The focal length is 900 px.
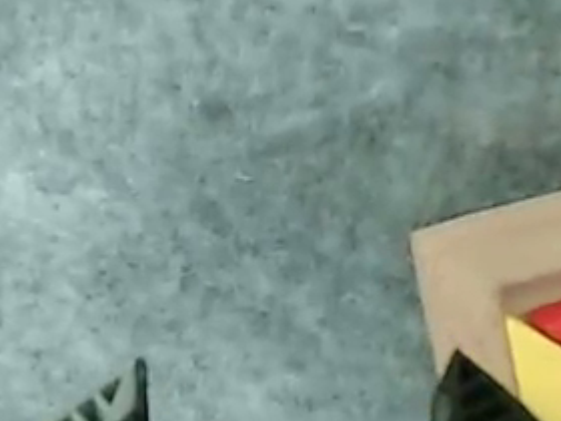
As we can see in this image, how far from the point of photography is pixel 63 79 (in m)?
0.130

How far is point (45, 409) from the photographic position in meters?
0.139

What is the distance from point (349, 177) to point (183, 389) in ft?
0.138

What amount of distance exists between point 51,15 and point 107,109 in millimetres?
15

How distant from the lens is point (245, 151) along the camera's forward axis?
13.4 cm

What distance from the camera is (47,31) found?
0.129 metres

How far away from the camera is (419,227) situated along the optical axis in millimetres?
138

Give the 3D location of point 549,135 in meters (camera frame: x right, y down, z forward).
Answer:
(0.040, -0.011, 0.137)

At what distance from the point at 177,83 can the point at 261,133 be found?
1.4 cm

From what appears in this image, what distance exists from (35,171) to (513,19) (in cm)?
7.3

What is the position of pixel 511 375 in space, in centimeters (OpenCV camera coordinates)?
(3.4, 2.4, 13.3)

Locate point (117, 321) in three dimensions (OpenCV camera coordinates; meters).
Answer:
(-0.025, 0.017, 0.138)

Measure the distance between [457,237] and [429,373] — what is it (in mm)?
23

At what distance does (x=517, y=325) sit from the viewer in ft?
0.433

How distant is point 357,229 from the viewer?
0.138 metres

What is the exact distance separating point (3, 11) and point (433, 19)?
0.061 m

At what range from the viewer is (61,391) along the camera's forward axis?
139 mm

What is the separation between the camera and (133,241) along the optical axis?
13.5cm
